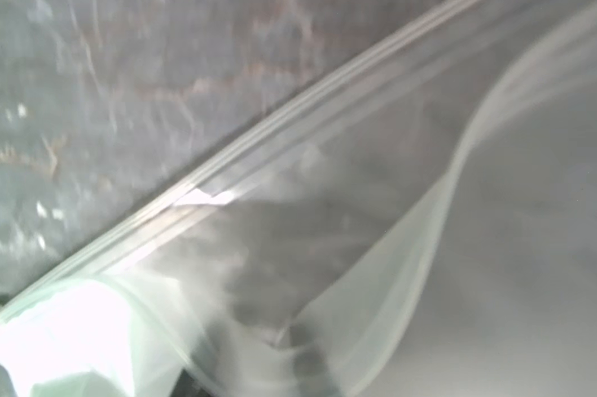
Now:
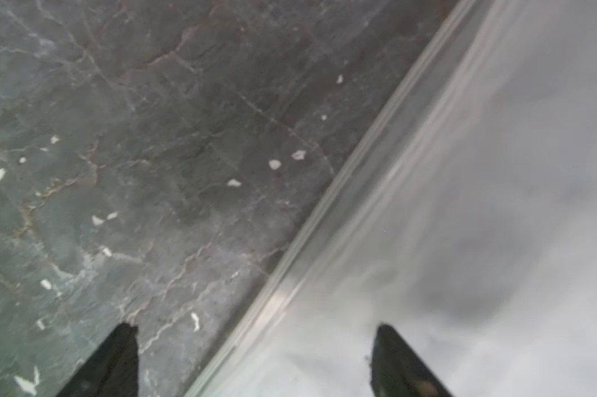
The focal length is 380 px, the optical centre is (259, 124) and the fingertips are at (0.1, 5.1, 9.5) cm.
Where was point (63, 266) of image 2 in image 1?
out of view
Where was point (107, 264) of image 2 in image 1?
[38, 253]
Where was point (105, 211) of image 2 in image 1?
[51, 205]
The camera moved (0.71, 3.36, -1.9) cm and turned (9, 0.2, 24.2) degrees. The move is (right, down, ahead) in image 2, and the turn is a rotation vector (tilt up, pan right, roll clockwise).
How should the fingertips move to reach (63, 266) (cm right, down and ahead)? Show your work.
Match in image 1: out of view, so can't triangulate
Depth ≈ 12.5 cm
Right of the camera ≈ -6.4 cm
Down from the camera ≈ 4.4 cm
From the fingertips = (right, down, depth) - fingertips = (-6.4, 4.4, 12.5) - (0.1, 5.1, 9.5) = (-6.5, -0.7, 3.0) cm
Would closing now pinch that exact spot? no
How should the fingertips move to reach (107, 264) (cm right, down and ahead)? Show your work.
Match in image 1: (38, 253)
Lens distortion: small
Corrected for the turn = (38, 253) rotated by (-9, -0.2, -24.2) degrees = (108, 413)
Disparity in y = 413 - 264 = 149 px
Pixels from centre = 413 - 124 = 289 px
Depth = (focal length × move down - pixels from centre × move ahead) / disparity = (380 × 3.36 - 289 × (-1.9)) / 149 = (1276.8 - (-549.1)) / 149 = 1825.9 / 149 = 12.3 cm
Right of the camera ≈ -4.9 cm
Down from the camera ≈ 4.2 cm
From the fingertips = (right, down, depth) - fingertips = (-4.9, 4.2, 12.3) - (0.1, 5.1, 9.5) = (-5.0, -0.9, 2.8) cm
Would closing now pinch that exact spot? no
